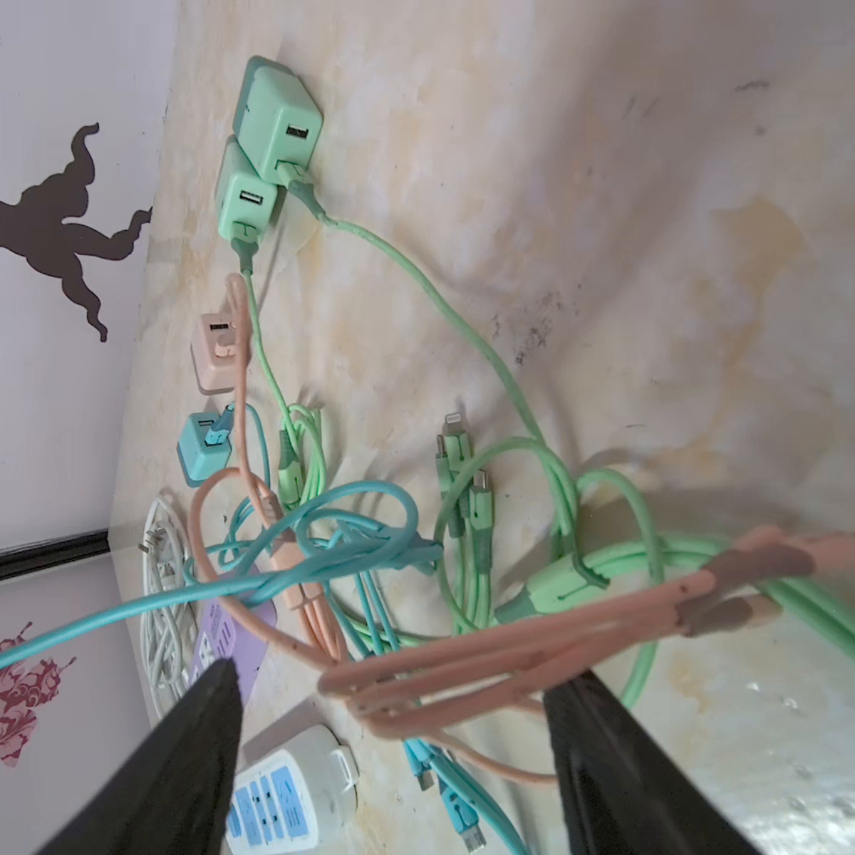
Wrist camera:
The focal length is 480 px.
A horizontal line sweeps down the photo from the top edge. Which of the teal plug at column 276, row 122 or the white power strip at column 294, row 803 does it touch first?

the teal plug

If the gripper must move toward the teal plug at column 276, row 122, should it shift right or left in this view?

left

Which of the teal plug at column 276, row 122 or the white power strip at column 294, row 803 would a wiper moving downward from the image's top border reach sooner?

the teal plug

